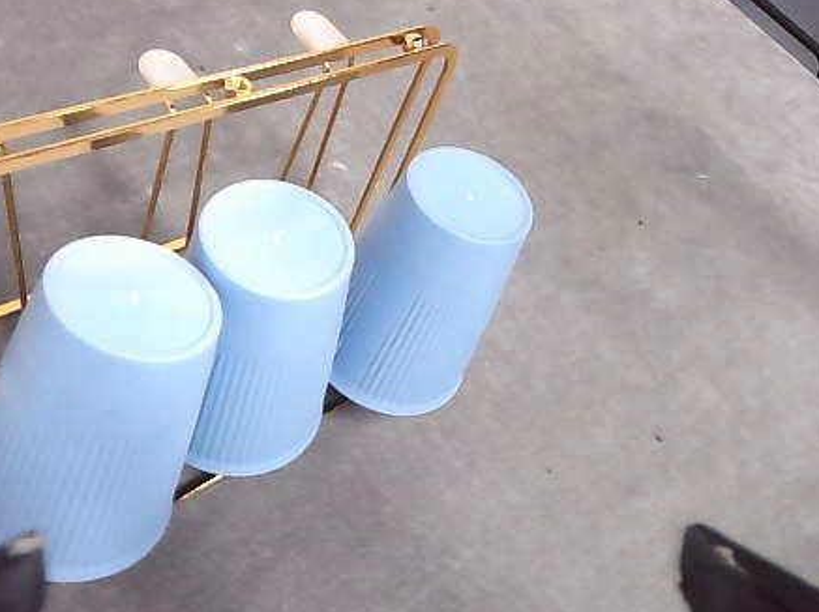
Euclidean distance to the cup at pixel 70,457 from fingertips: 0.175 m
